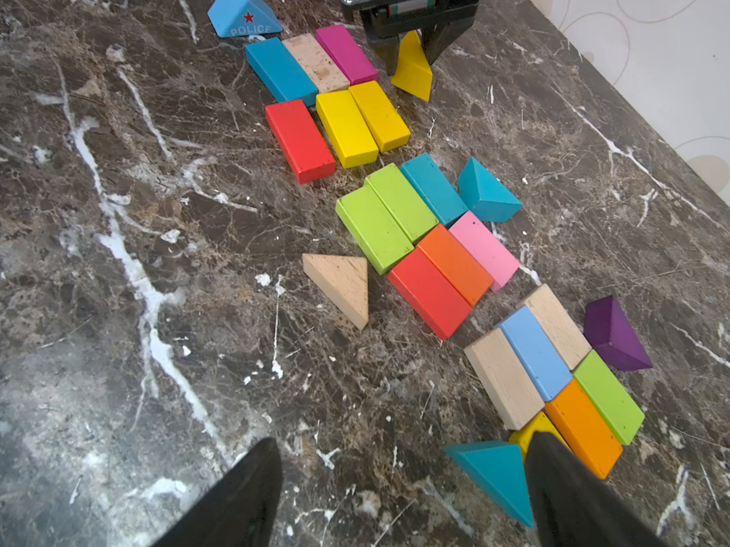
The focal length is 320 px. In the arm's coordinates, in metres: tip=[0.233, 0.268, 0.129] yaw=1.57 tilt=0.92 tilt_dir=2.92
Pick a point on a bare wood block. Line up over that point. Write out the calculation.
Bare wood block: at (510, 388)
Going straight down, the gripper lands at: (354, 435)
Offset right in the image ≈ 0.104 m
Offset up in the image ≈ 0.028 m
Image right, in the arm's axes = (cos(yaw), sin(yaw)) = (cos(1.57), sin(1.57)) = (0.001, 1.000)
Image up, in the arm's axes = (-sin(yaw), cos(yaw)) = (-1.000, 0.001)
Move = offset right × image right + offset up × image up = 0.104 × (0.001, 1.000) + 0.028 × (-1.000, 0.001) = (-0.028, 0.104) m
New position = tip + move = (0.233, 0.268) + (-0.028, 0.104) = (0.205, 0.372) m
Distance to move = √((-0.028)² + 0.104²) = 0.108 m
Lined up already (within 0.02 m)? 0.108 ≥ 0.02, so no
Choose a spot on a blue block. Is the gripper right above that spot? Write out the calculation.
Blue block: at (542, 361)
Going straight down, the gripper lands at: (354, 435)
Offset right in the image ≈ 0.132 m
Offset up in the image ≈ 0.047 m
Image right, in the arm's axes = (cos(yaw), sin(yaw)) = (cos(1.57), sin(1.57)) = (0.001, 1.000)
Image up, in the arm's axes = (-sin(yaw), cos(yaw)) = (-1.000, 0.001)
Move = offset right × image right + offset up × image up = 0.132 × (0.001, 1.000) + 0.047 × (-1.000, 0.001) = (-0.047, 0.132) m
New position = tip + move = (0.233, 0.268) + (-0.047, 0.132) = (0.186, 0.400) m
Distance to move = √((-0.047)² + 0.132²) = 0.140 m
Lined up (within 0.02 m)? 0.140 ≥ 0.02, so no
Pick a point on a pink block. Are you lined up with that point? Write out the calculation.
Pink block: at (469, 231)
Going straight down, the gripper lands at: (354, 435)
Offset right in the image ≈ 0.079 m
Offset up in the image ≈ 0.139 m
Image right, in the arm's axes = (cos(yaw), sin(yaw)) = (cos(1.57), sin(1.57)) = (0.001, 1.000)
Image up, in the arm's axes = (-sin(yaw), cos(yaw)) = (-1.000, 0.001)
Move = offset right × image right + offset up × image up = 0.079 × (0.001, 1.000) + 0.139 × (-1.000, 0.001) = (-0.139, 0.079) m
New position = tip + move = (0.233, 0.268) + (-0.139, 0.079) = (0.094, 0.347) m
Distance to move = √((-0.139)² + 0.079²) = 0.160 m
Lined up (within 0.02 m)? 0.160 ≥ 0.02, so no
